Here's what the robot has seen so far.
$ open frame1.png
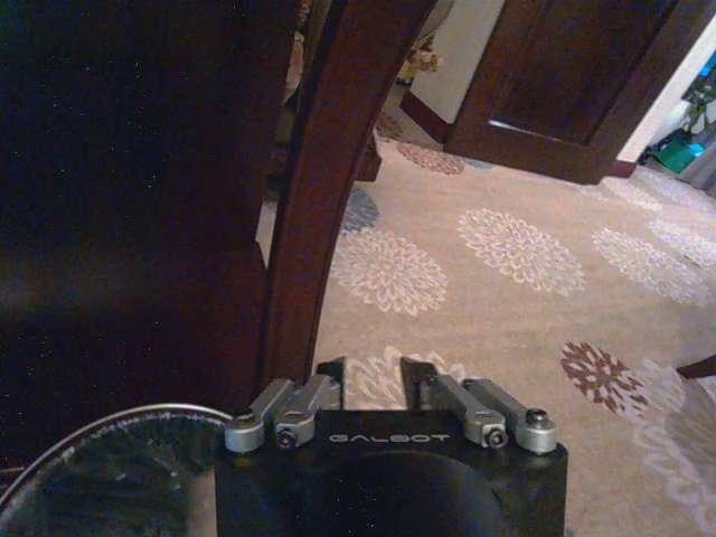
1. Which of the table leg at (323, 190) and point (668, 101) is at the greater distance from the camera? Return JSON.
{"result": "point (668, 101)"}
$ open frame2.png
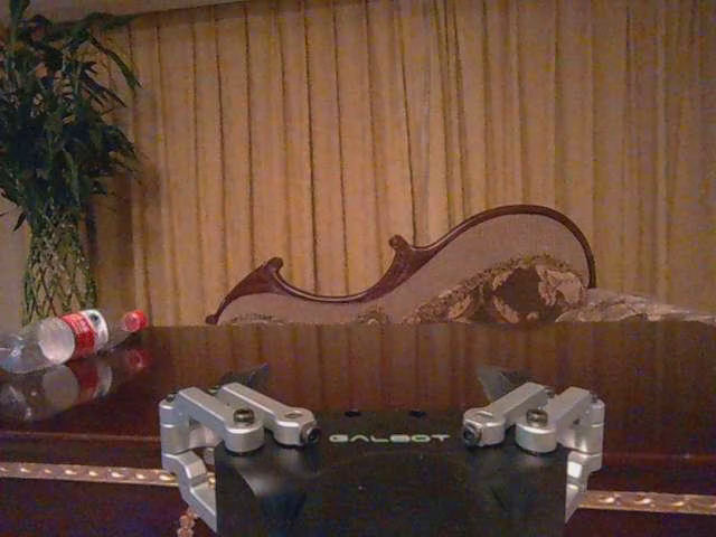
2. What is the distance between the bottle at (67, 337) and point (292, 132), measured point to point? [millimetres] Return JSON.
{"result_mm": 2110}
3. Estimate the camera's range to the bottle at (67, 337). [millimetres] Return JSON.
{"result_mm": 560}
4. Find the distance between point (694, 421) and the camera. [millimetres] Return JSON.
{"result_mm": 353}
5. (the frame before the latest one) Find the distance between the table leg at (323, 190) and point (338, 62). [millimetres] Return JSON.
{"result_mm": 126}
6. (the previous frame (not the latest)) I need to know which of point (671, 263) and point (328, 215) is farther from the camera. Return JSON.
{"result": "point (671, 263)"}
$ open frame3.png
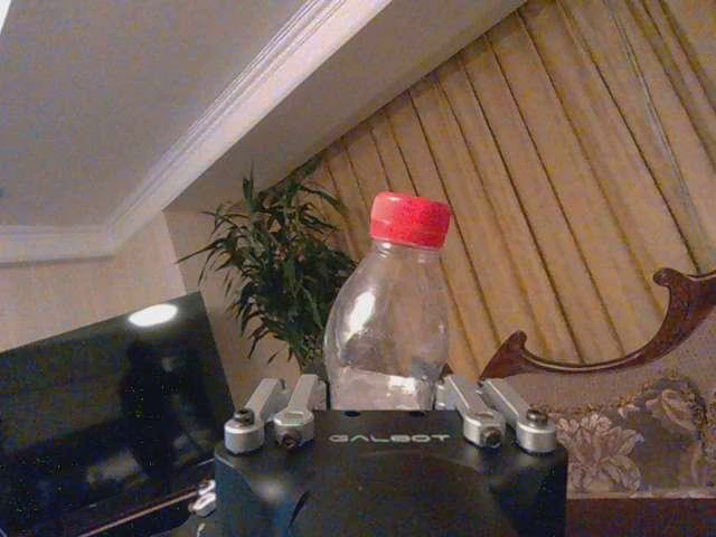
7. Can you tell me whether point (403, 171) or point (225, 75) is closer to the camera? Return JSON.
{"result": "point (225, 75)"}
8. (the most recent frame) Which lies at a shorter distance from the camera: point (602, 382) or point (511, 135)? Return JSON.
{"result": "point (602, 382)"}
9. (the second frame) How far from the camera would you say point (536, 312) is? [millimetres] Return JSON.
{"result_mm": 1545}
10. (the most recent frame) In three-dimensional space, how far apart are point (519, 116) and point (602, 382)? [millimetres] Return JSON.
{"result_mm": 1332}
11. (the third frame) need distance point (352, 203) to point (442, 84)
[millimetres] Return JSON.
{"result_mm": 896}
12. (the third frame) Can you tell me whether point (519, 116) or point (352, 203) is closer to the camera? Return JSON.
{"result": "point (519, 116)"}
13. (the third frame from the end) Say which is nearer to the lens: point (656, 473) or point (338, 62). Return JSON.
{"result": "point (338, 62)"}
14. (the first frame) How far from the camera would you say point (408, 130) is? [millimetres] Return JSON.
{"result_mm": 1978}
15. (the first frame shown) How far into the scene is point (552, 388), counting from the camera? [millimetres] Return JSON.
{"result_mm": 944}
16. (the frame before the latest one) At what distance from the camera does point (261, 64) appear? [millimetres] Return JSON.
{"result_mm": 2481}
